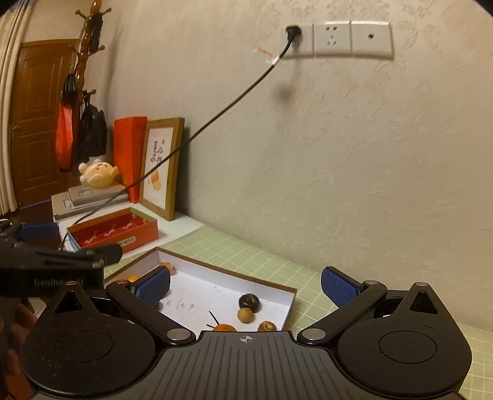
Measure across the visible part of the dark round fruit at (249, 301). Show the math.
Real size ≈ 3.9 cm
Opposite edges: (239, 298), (260, 305)
Size in pixels = √((260 − 239)² + (305 − 298)²) = 22 px
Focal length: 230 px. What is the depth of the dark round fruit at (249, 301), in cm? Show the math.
Depth = focal length × real size ÷ size in pixels = 230 × 3.9 ÷ 22 = 40.8 cm
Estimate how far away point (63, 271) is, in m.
0.121
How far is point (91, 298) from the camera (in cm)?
7.2
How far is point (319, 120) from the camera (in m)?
0.448
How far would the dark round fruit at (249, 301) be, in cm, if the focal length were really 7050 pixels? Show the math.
Depth = focal length × real size ÷ size in pixels = 7050 × 3.9 ÷ 22 = 1249.8 cm
